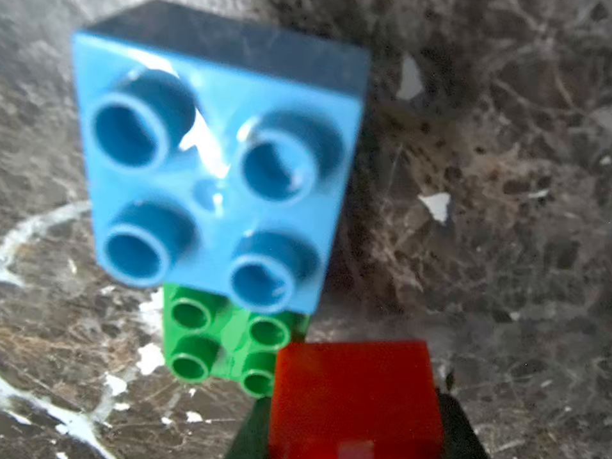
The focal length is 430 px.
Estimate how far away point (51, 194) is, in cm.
10.5
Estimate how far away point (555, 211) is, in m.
0.096
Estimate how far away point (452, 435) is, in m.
0.078
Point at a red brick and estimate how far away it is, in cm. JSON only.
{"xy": [354, 391], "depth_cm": 8.2}
